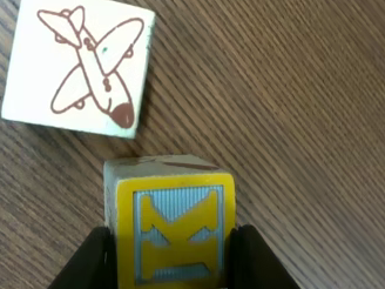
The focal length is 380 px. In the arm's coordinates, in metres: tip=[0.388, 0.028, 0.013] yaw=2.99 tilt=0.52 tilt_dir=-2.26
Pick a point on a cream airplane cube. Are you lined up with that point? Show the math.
Cream airplane cube: at (80, 60)
Spot straight below the gripper: (170, 249)
Gap right in the image ≈ -0.022 m
Gap up in the image ≈ 0.045 m
Image right, in the arm's axes = (cos(yaw), sin(yaw)) = (cos(2.99), sin(2.99)) = (-0.989, 0.151)
Image up, in the arm's axes = (-sin(yaw), cos(yaw)) = (-0.151, -0.989)
Move = gap right × image right + gap up × image up = -0.022 × (-0.989, 0.151) + 0.045 × (-0.151, -0.989) = (0.015, -0.048) m
Goal = tip + move = (0.388, 0.028) + (0.015, -0.048) = (0.403, -0.020) m
Length of the move = √(0.015² + (-0.048)²) = 0.050 m
Lined up (within 0.02 m)? 0.050 ≥ 0.02, so no
